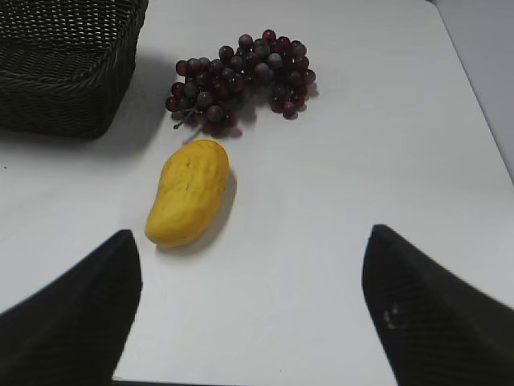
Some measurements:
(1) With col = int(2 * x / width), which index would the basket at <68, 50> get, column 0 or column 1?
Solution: column 0
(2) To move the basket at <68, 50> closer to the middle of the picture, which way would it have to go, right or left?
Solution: right
